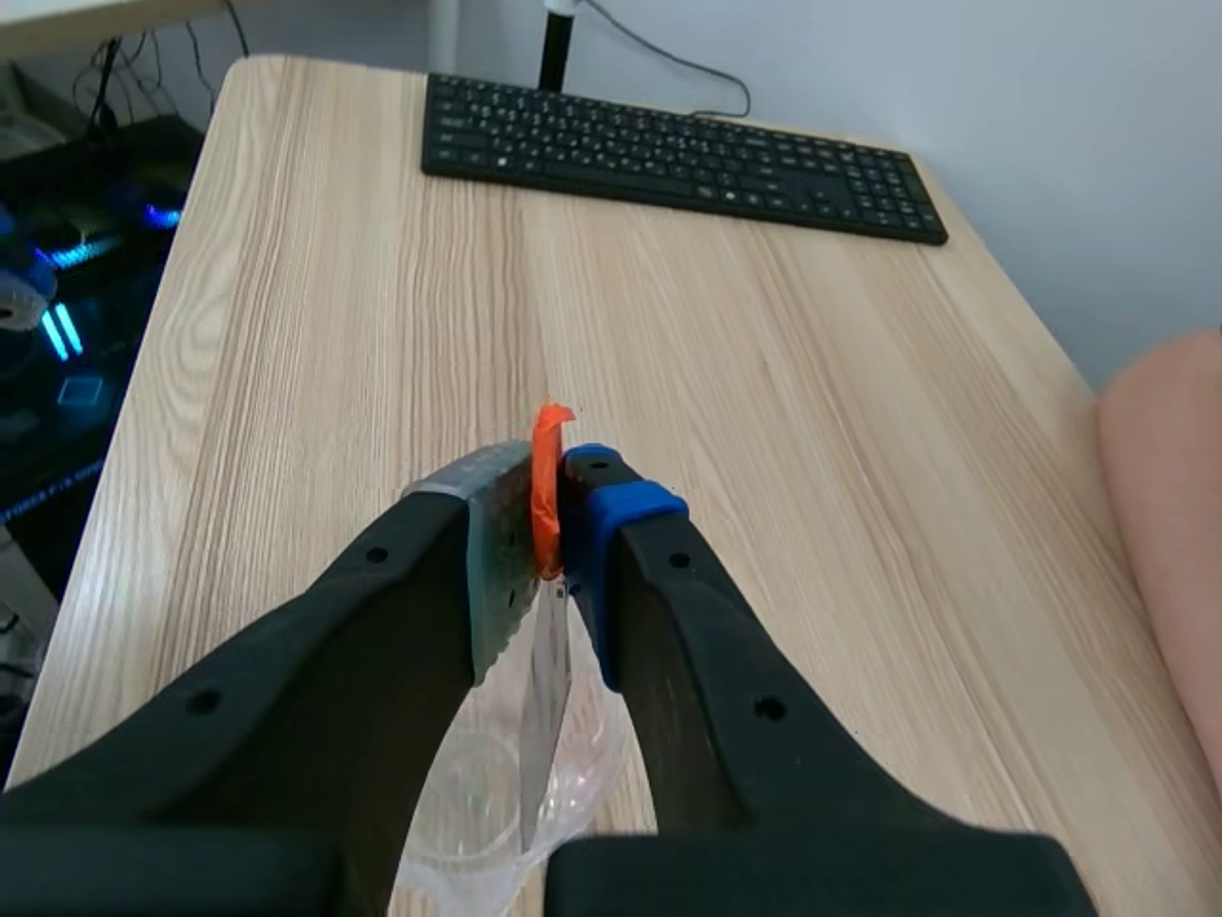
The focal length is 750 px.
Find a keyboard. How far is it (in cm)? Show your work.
Position in the image: (676, 155)
Edge pixels: (425, 123), (929, 195)
Span in pixels = √((929 - 425)² + (195 - 123)²) = 509 px
Real span ≈ 40.9 cm
Depth = focal length × real span / span in pixels = 750 × 40.9 / 509 = 60.3 cm
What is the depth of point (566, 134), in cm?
55.3
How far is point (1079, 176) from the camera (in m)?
0.62
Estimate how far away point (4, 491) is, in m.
0.81
